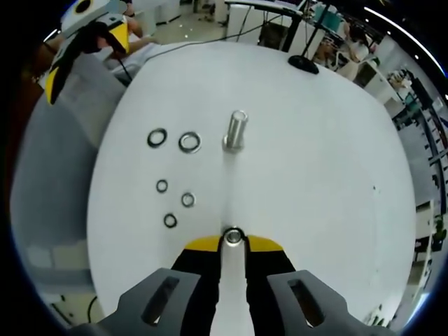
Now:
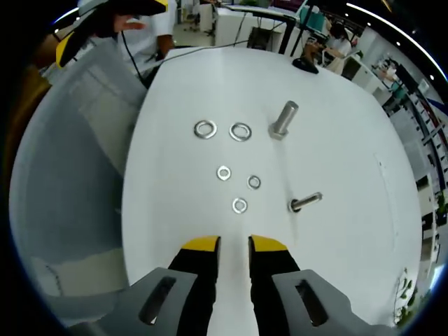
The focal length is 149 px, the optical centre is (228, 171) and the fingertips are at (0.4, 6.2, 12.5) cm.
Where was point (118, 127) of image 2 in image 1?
[98, 123]
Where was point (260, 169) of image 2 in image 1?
[199, 186]
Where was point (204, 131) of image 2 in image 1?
[156, 140]
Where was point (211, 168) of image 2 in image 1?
[152, 179]
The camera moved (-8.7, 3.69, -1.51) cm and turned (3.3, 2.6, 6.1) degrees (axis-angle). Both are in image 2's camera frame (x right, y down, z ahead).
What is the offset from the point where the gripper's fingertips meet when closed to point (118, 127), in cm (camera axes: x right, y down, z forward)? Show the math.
Match in image 1: (98, 123)
Lens distortion: too large to triangulate
Depth ≈ 19.9 cm
Right of the camera ≈ -19.2 cm
Down from the camera ≈ -7.6 cm
From the fingertips = (right, down, depth) - fingertips = (-19.2, -7.6, 19.9) - (0.4, 6.2, 12.5) = (-19.6, -13.8, 7.4) cm
Between the fingers? no
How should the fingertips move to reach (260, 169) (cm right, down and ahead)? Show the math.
Match in image 1: (199, 186)
Lens distortion: small
Corrected for the turn = (199, 186) rotated by (-3.3, -2.6, -6.1) degrees = (194, 198)
Parallax in x = 194 - 260 = -66 px
Pixels from centre = 194 - 228 = -34 px
Depth = (focal length * move right - pixels from centre * move ahead) / parallax = (149 * (-8.7) - (-34) * (-1.51)) / (-66) = (-1296.3 - 51.34) / (-66) = -1347.64 / (-66) = 20.4 cm
Right of the camera = (x - centre x) * depth / focal length = (260 - 228) * 20.4 / 149 = 4.4 cm
Down from the camera = (y - centre y) * depth / focal length = (169 - 171) * 20.4 / 149 = -0.3 cm
From the fingertips = (right, down, depth) - fingertips = (4.4, -0.3, 20.4) - (0.4, 6.2, 12.5) = (4.0, -6.5, 7.9) cm
Between the fingers? no
